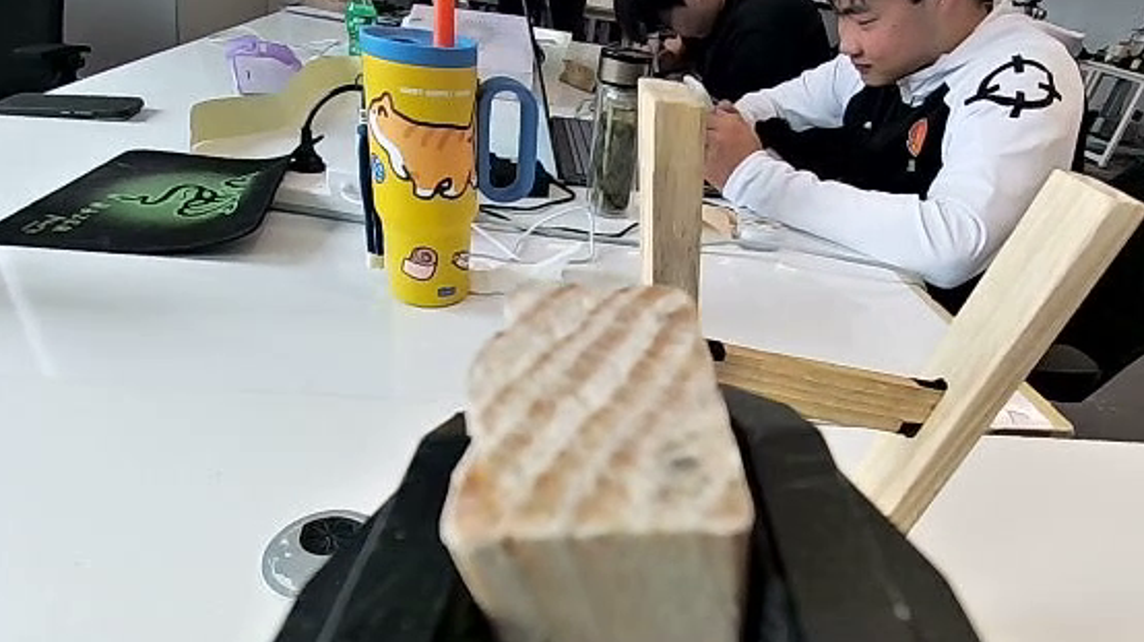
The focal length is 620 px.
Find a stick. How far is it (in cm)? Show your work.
Pixel: (595, 517)
Endpoints: (451, 551), (746, 551)
Size in pixels = 746 - 451 = 295 px
Actual size: about 2.7 cm
Distance = focal length * actual size / size in pixels = 620 * 2.7 / 295 = 5.7 cm
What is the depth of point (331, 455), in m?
0.380
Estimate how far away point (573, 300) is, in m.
0.082
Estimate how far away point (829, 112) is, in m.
1.122
